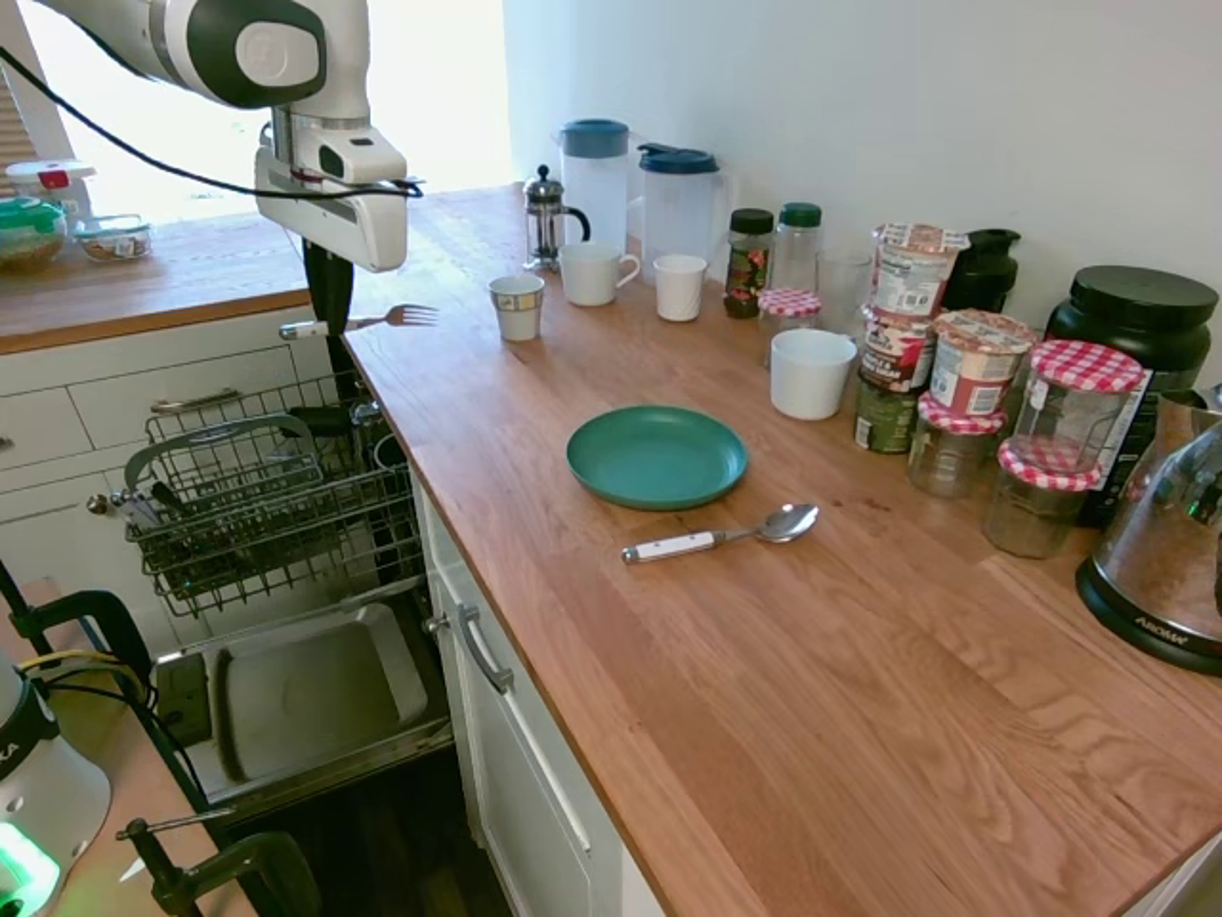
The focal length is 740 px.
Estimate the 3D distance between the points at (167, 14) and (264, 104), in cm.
8.1
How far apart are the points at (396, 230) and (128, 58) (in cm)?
23.9
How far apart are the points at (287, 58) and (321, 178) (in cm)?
10.9
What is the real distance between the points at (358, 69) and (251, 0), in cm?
11.2
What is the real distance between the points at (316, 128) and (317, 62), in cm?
6.2
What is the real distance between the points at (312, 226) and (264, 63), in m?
0.174
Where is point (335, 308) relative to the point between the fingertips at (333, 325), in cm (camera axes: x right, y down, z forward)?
1.1, -1.3, -2.5
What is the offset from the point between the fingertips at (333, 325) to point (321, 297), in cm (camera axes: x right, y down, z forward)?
-0.4, -2.6, -2.2
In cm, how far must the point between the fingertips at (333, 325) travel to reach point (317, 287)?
4.5
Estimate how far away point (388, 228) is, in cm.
67.8
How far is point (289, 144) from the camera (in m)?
0.660
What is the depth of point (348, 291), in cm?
77.0
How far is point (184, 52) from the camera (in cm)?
54.8
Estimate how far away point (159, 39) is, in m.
0.557
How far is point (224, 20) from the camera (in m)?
0.539
